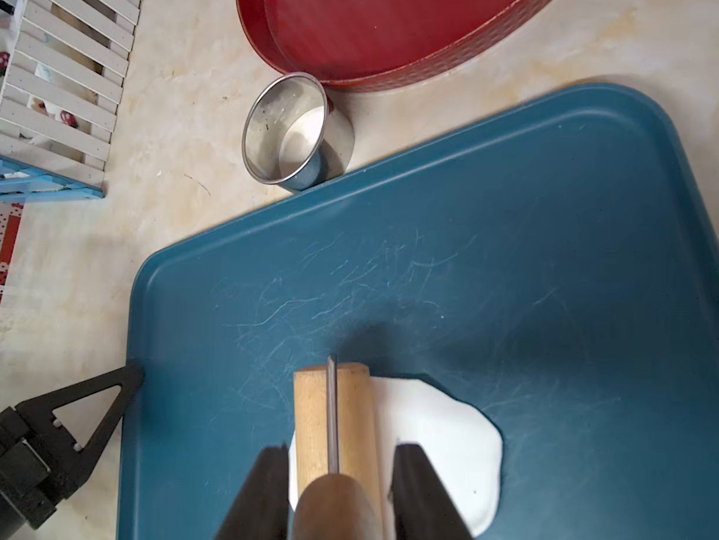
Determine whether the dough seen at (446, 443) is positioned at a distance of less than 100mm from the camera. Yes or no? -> No
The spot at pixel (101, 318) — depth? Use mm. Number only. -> 356
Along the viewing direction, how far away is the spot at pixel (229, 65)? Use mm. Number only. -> 315
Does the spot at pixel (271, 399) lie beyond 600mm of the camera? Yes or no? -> No
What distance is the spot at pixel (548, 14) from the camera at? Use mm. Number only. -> 200
